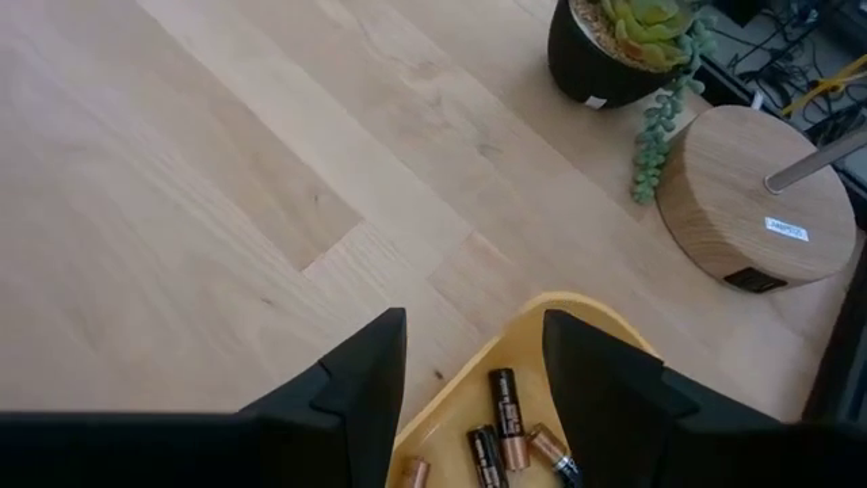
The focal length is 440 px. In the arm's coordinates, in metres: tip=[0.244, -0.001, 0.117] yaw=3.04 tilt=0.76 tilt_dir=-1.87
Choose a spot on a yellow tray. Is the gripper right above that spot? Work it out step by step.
Yellow tray: at (431, 438)
Going straight down, the gripper lands at: (409, 374)
Offset right in the picture ≈ 0.012 m
Offset up in the picture ≈ -0.031 m
Picture right, in the arm's axes = (cos(yaw), sin(yaw)) = (cos(3.04), sin(3.04)) = (-0.995, 0.101)
Picture up, in the arm's axes = (-sin(yaw), cos(yaw)) = (-0.101, -0.995)
Move = offset right * picture right + offset up * picture up = 0.012 * (-0.995, 0.101) + (-0.031) * (-0.101, -0.995) = (-0.009, 0.032) m
Target = tip + move = (0.244, -0.001) + (-0.009, 0.032) = (0.235, 0.031) m
Distance to move = sqrt((-0.009)^2 + 0.032^2) = 0.033 m
Lined up (within 0.02 m)? 0.033 >= 0.02, so no
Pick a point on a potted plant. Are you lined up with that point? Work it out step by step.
Potted plant: at (627, 45)
Going straight down, the gripper lands at: (409, 374)
Offset right in the picture ≈ 0.122 m
Offset up in the picture ≈ 0.191 m
Picture right, in the arm's axes = (cos(yaw), sin(yaw)) = (cos(3.04), sin(3.04)) = (-0.995, 0.101)
Picture up, in the arm's axes = (-sin(yaw), cos(yaw)) = (-0.101, -0.995)
Move = offset right * picture right + offset up * picture up = 0.122 * (-0.995, 0.101) + 0.191 * (-0.101, -0.995) = (-0.141, -0.178) m
Target = tip + move = (0.244, -0.001) + (-0.141, -0.178) = (0.103, -0.179) m
Distance to move = sqrt((-0.141)^2 + (-0.178)^2) = 0.227 m
Lined up (within 0.02 m)? 0.227 >= 0.02, so no
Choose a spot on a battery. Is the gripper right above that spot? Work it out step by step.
Battery: at (501, 377)
Going straight down, the gripper lands at: (409, 374)
Offset right in the picture ≈ 0.047 m
Offset up in the picture ≈ -0.001 m
Picture right, in the arm's axes = (cos(yaw), sin(yaw)) = (cos(3.04), sin(3.04)) = (-0.995, 0.101)
Picture up, in the arm's axes = (-sin(yaw), cos(yaw)) = (-0.101, -0.995)
Move = offset right * picture right + offset up * picture up = 0.047 * (-0.995, 0.101) + (-0.001) * (-0.101, -0.995) = (-0.047, 0.006) m
Target = tip + move = (0.244, -0.001) + (-0.047, 0.006) = (0.197, 0.005) m
Distance to move = sqrt((-0.047)^2 + 0.006^2) = 0.047 m
Lined up (within 0.02 m)? 0.047 >= 0.02, so no
